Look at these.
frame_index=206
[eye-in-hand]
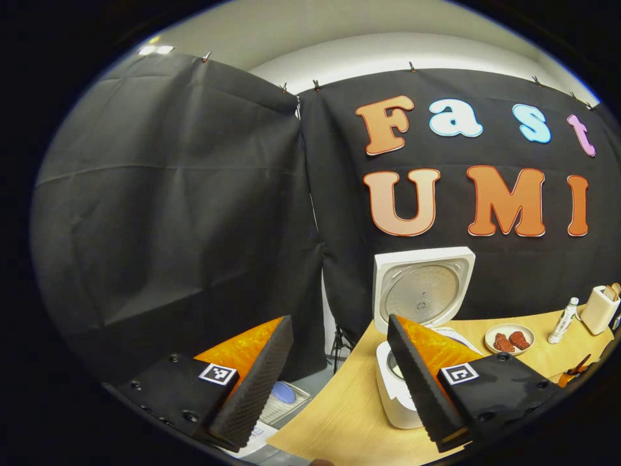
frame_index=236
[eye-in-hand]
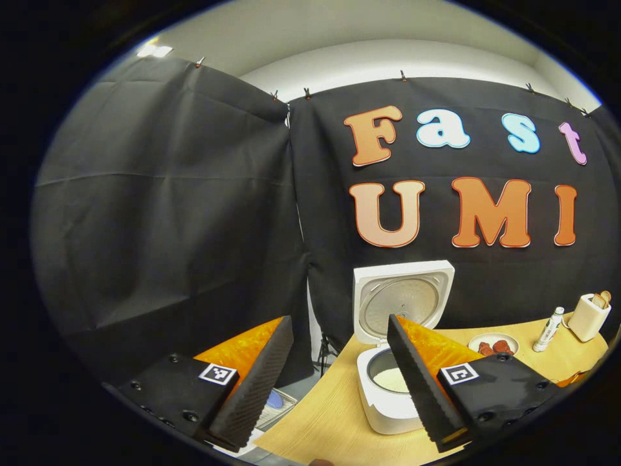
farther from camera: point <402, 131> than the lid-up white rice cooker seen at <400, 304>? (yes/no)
yes
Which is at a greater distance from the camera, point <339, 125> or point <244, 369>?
point <339, 125>
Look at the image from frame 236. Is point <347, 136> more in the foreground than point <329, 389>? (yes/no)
no
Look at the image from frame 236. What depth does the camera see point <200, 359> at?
about 82 mm
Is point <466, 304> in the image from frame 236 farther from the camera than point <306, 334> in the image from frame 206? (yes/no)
no
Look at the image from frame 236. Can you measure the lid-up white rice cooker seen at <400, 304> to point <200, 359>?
about 434 mm
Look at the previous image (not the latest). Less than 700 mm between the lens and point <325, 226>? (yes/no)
no
